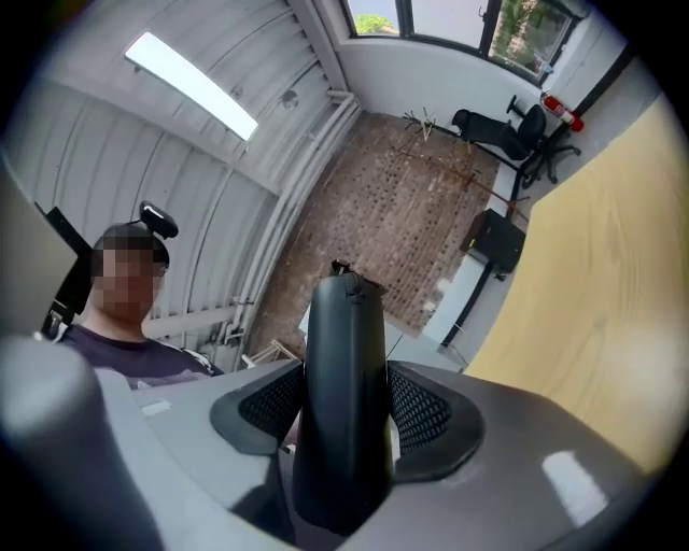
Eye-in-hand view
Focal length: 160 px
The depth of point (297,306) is 2.2 m.
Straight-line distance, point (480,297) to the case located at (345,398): 2.1 m.
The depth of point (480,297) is 1.5 m.
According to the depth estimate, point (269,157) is 1.6 m from the camera.
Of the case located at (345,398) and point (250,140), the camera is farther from point (250,140).
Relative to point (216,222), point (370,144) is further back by 0.4 m.
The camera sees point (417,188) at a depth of 1.8 m.
